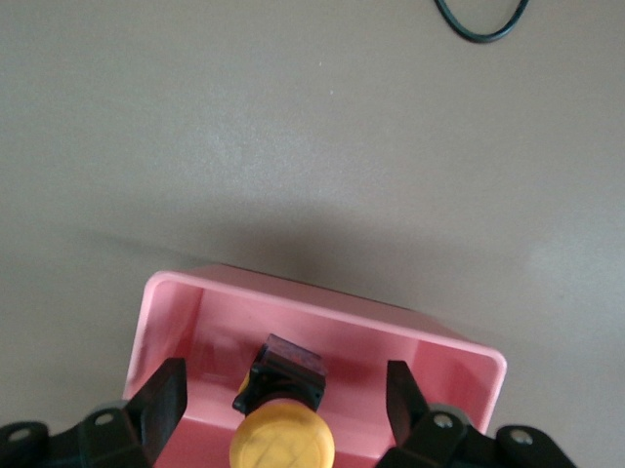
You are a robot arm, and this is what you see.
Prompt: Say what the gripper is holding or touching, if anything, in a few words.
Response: Nothing; the fingers look open

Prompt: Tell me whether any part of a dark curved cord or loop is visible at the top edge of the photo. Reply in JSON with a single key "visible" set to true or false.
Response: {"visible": true}

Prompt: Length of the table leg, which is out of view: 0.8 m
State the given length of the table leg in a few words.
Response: 0.8 m

Prompt: left or right for the pink bin near (332, 316)
Tell me briefly.
Response: Easy: right.

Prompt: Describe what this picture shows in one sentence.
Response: A black two-fingered gripper is over a pink plastic bin on a plain grey-beige surface, with a black object with a round yellow part between its fingers and a dark curved cord at the top edge.

